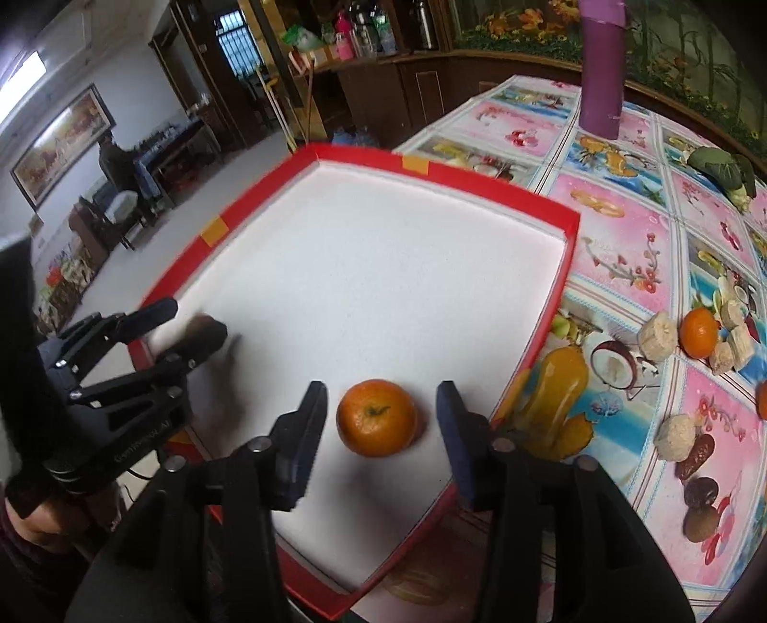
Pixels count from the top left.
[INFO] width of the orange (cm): 3.5
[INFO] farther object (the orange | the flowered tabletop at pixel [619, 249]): flowered tabletop
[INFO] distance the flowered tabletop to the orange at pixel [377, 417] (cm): 20.9
